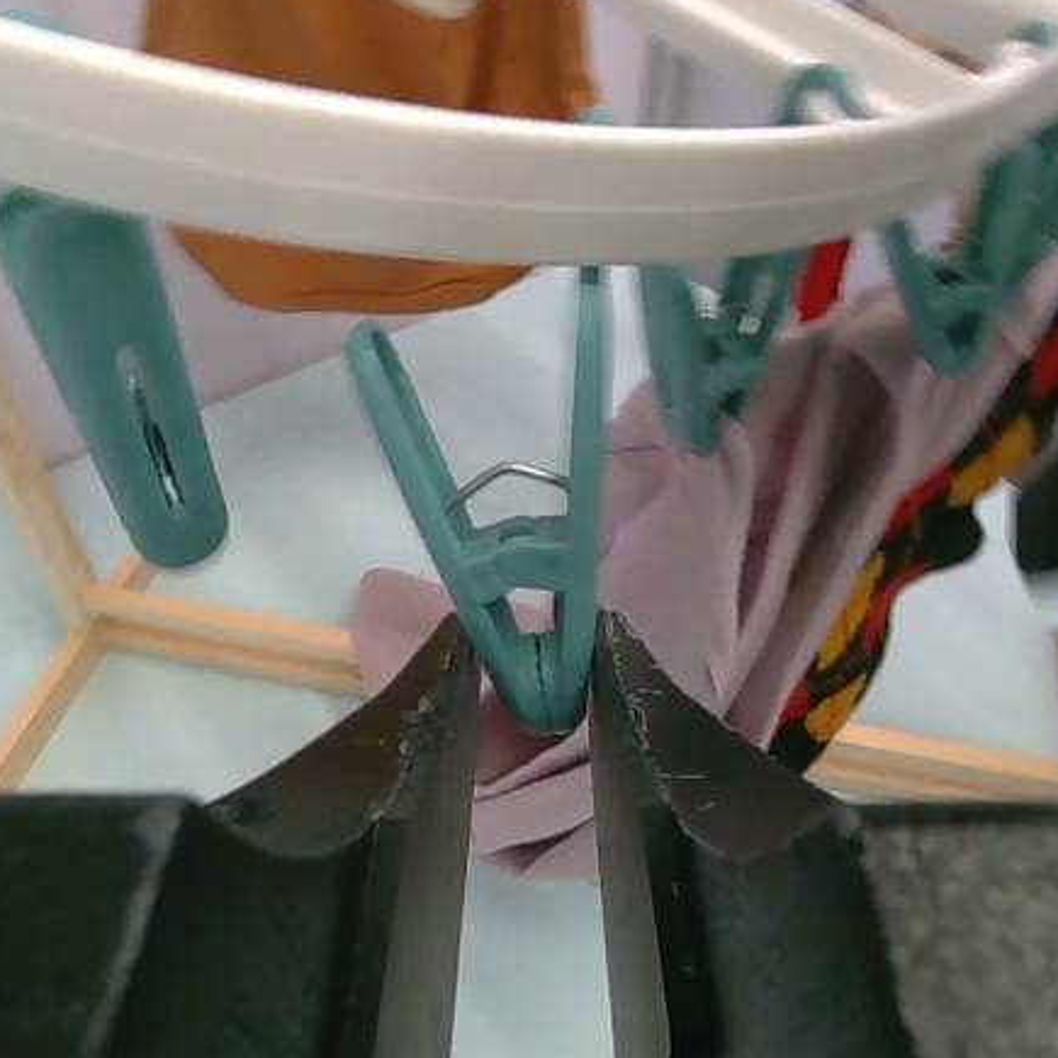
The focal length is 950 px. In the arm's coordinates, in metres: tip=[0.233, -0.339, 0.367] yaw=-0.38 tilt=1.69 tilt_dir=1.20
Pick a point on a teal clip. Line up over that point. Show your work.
Teal clip: at (446, 504)
Going straight down, the gripper lands: below the picture
Offset right in the picture ≈ -0.011 m
Offset up in the picture ≈ -0.008 m, after correcting for the viewing angle (in raw pixels, the point is above the landing spot)
Picture right, in the arm's axes = (cos(yaw), sin(yaw)) = (cos(-0.38), sin(-0.38)) = (0.929, -0.371)
Picture up, in the arm's axes = (-sin(yaw), cos(yaw)) = (0.371, 0.929)
Move = offset right × picture right + offset up × picture up = -0.011 × (0.929, -0.371) + (-0.008) × (0.371, 0.929) = (-0.013, -0.003) m
Goal = tip + move = (0.233, -0.339) + (-0.013, -0.003) = (0.220, -0.342) m
Length of the move = √((-0.013)² + (-0.003)²) = 0.013 m
Lined up already (within 0.02 m)? 0.013 < 0.02, so yes
